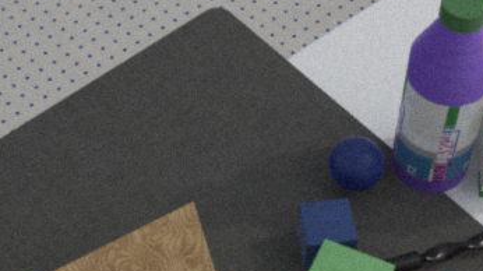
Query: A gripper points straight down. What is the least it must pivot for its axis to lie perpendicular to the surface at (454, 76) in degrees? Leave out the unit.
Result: 65
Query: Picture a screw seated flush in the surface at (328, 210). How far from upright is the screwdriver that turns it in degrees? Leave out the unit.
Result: 0
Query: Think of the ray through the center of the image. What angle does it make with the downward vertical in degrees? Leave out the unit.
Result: 38
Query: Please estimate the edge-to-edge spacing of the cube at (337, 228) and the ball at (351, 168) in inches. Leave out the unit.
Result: 0.8
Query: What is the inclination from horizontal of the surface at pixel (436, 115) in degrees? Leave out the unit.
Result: 90
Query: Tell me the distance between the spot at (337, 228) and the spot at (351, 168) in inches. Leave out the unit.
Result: 2.0
